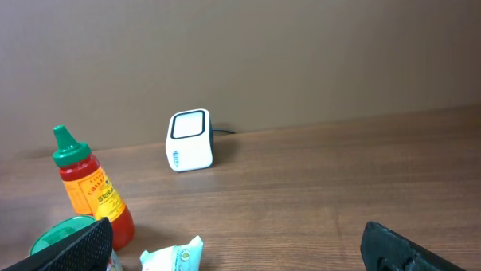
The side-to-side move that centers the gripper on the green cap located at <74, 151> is 19 centimetres left.
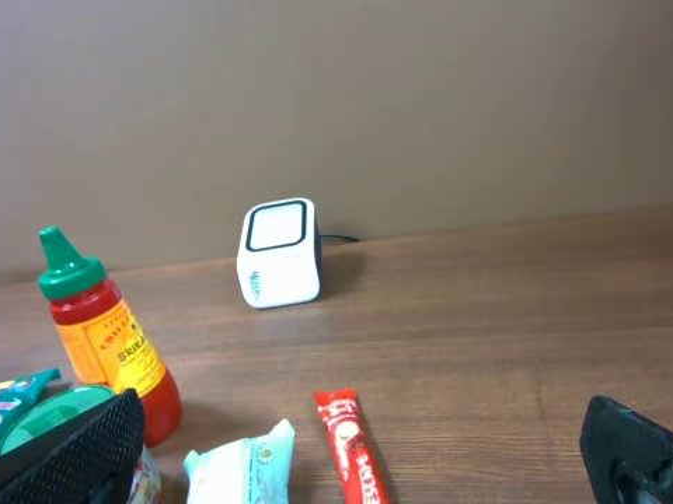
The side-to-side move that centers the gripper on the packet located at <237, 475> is 7 centimetres left.
